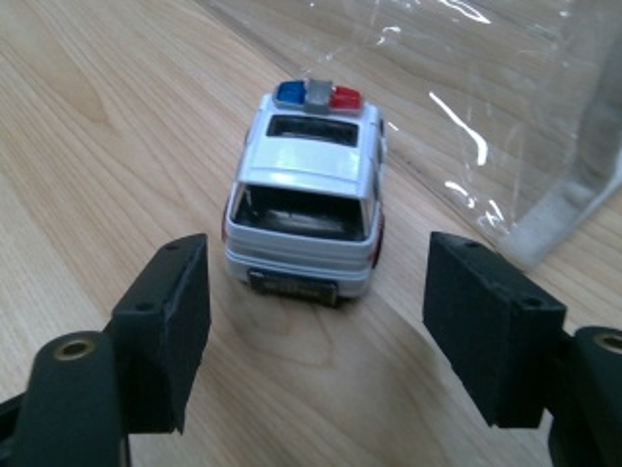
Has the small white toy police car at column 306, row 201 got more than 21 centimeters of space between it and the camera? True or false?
false
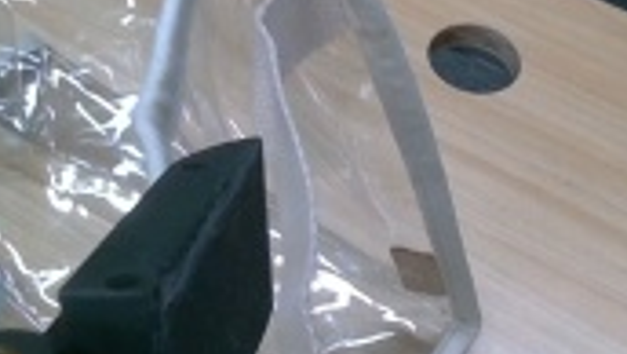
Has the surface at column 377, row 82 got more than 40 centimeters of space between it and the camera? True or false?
false
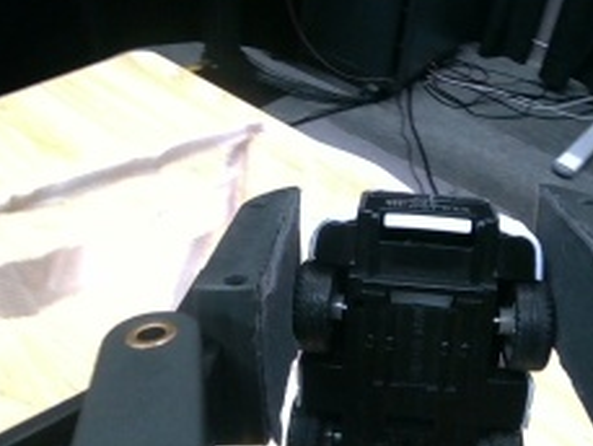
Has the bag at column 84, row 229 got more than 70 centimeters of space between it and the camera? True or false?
false
